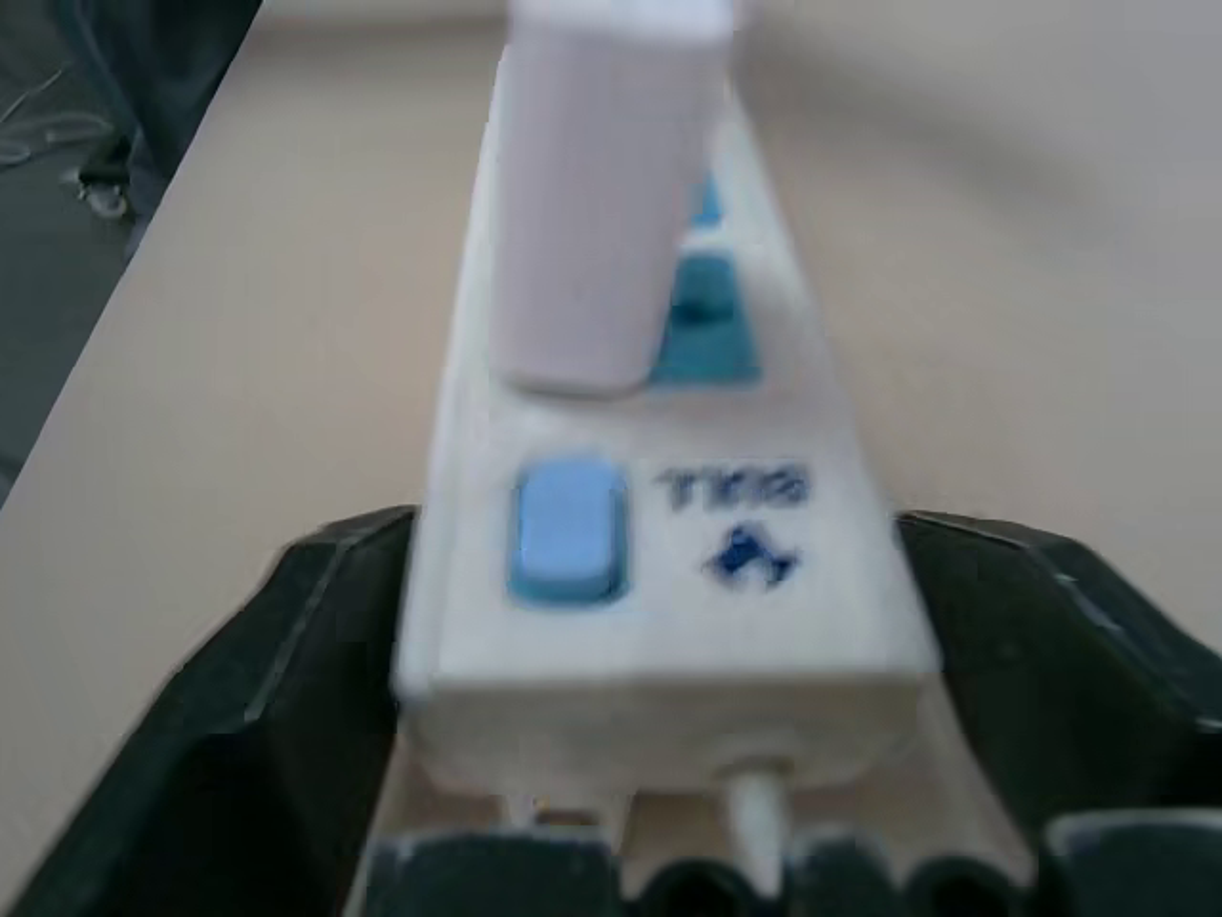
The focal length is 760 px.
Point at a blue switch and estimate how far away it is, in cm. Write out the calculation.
Location: (568, 533)
Edge pixels: (508, 529), (625, 529)
Span in the image = 625 - 508 = 117 px
Physical span ≈ 1.3 cm
Depth = focal length × physical span / span in the image = 760 × 1.3 / 117 = 8.4 cm
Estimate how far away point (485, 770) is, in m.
0.08
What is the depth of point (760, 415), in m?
0.09
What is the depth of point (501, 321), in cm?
9.2
